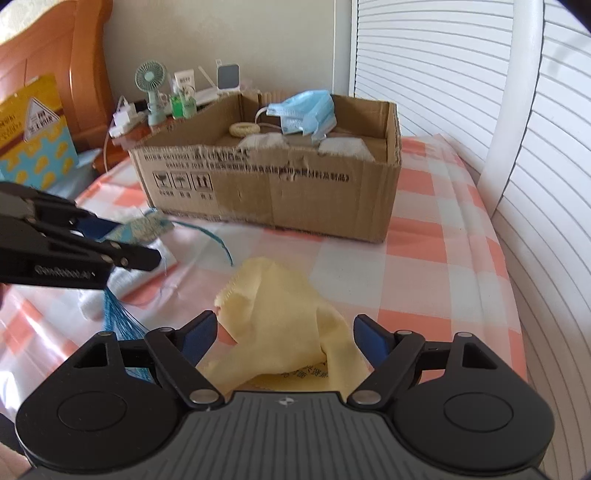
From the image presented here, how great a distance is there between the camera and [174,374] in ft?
0.21

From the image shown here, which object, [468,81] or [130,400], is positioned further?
[468,81]

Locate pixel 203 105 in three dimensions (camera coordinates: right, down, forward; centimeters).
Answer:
(-26.9, -47.6, 76.4)

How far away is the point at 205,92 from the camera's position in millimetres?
799

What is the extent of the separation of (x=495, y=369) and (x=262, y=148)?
193mm

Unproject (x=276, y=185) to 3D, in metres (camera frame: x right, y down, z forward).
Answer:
(-0.009, -0.054, 0.215)

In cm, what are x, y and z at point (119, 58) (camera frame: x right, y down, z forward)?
(-62.2, -72.2, 68.2)

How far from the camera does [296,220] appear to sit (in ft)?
0.77

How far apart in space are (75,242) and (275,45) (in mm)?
983

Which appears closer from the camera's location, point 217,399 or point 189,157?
point 217,399

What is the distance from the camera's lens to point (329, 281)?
0.681ft

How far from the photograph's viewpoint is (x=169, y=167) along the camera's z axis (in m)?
0.23

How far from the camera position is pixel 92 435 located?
3.4 centimetres

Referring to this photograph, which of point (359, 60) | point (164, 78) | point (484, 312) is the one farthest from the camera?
point (359, 60)

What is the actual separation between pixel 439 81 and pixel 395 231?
1.312 ft

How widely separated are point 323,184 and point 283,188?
0.03 metres

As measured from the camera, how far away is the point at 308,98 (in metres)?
0.35

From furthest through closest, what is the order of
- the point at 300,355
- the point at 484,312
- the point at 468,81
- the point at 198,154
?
the point at 468,81
the point at 198,154
the point at 484,312
the point at 300,355

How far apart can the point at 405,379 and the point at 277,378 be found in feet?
0.25

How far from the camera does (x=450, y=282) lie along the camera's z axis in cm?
19.4

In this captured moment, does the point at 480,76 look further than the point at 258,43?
No

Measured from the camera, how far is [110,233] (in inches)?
7.30

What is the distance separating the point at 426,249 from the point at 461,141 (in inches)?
12.36
